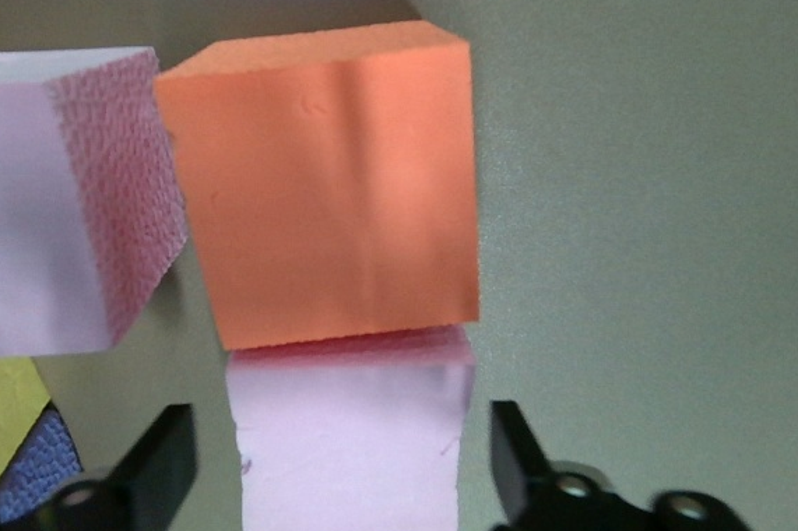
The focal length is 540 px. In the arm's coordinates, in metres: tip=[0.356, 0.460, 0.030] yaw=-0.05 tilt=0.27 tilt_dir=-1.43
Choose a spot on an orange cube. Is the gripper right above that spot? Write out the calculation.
Orange cube: at (327, 193)
Where the gripper would land: (343, 412)
Error right in the image: about -0.001 m
Error up in the image: about 0.080 m
Image right, in the arm's axes = (cos(yaw), sin(yaw)) = (cos(-0.05), sin(-0.05)) = (0.999, -0.050)
Image up, in the arm's axes = (-sin(yaw), cos(yaw)) = (0.050, 0.999)
Move = error right * image right + error up * image up = -0.001 * (0.999, -0.050) + 0.080 * (0.050, 0.999) = (0.003, 0.080) m
New position = tip + move = (0.356, 0.460) + (0.003, 0.080) = (0.359, 0.540) m
Distance to move = sqrt(0.003^2 + 0.080^2) = 0.080 m
Lined up (within 0.02 m)? 0.080 >= 0.02, so no
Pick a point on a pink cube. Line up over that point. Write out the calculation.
Pink cube: at (348, 452)
Where the gripper would land: (343, 412)
Error right in the image: about 0.001 m
Error up in the image: about 0.014 m (as if seen from straight overhead; perspective puts the point's pixel below the landing spot)
Image right, in the arm's axes = (cos(yaw), sin(yaw)) = (cos(-0.05), sin(-0.05)) = (0.999, -0.050)
Image up, in the arm's axes = (-sin(yaw), cos(yaw)) = (0.050, 0.999)
Move = error right * image right + error up * image up = 0.001 * (0.999, -0.050) + 0.014 * (0.050, 0.999) = (0.002, 0.014) m
New position = tip + move = (0.356, 0.460) + (0.002, 0.014) = (0.358, 0.474) m
Distance to move = sqrt(0.002^2 + 0.014^2) = 0.014 m
Lined up already (within 0.02 m)? 0.014 < 0.02, so yes
